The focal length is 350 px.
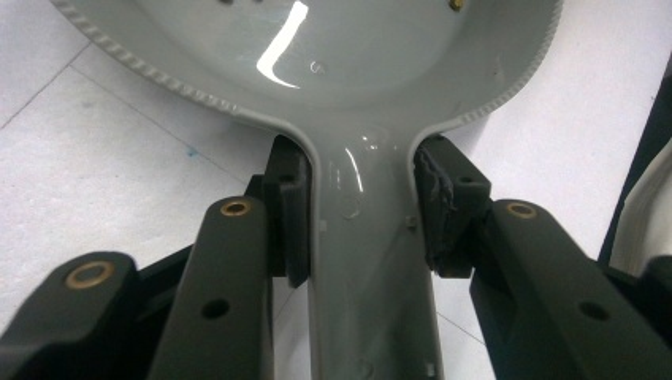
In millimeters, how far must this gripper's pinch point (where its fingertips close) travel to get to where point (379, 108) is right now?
23

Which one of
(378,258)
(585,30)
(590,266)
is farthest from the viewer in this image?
(585,30)

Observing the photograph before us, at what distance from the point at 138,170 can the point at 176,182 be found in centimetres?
1.1

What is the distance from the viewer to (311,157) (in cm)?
8.8

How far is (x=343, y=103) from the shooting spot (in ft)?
0.365

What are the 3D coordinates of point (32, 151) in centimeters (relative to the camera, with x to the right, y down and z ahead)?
(-8.4, -1.1, 9.4)

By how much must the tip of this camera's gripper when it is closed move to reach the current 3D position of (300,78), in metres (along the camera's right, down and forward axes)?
(-0.016, -0.031, 0.003)

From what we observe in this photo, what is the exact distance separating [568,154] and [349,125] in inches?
4.36

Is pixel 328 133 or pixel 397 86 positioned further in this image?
pixel 397 86

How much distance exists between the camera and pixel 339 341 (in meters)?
0.078

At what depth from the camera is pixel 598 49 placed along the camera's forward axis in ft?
0.546

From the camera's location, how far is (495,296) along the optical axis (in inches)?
2.83

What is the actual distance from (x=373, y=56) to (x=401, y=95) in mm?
18

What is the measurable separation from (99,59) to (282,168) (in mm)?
71

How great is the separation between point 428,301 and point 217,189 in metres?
0.069

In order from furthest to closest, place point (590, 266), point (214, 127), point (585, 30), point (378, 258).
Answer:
point (585, 30) > point (214, 127) > point (378, 258) > point (590, 266)

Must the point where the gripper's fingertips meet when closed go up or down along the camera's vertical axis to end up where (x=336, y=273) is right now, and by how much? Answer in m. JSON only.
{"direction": "down", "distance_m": 0.025}

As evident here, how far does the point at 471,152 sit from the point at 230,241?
0.104m

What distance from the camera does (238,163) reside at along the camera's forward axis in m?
0.110

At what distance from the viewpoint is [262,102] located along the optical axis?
0.096 meters

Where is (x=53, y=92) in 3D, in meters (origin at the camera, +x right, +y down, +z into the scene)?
(-0.081, -0.028, 0.098)

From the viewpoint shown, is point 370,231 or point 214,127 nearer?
point 370,231

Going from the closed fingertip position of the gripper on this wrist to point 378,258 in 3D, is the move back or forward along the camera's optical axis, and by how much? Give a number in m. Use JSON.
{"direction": "back", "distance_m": 0.024}

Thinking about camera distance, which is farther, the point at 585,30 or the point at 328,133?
the point at 585,30

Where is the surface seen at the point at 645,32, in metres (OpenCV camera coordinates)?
(0.162, -0.083, 0.179)

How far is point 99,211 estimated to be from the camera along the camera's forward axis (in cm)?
9.6

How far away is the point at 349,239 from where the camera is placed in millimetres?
86
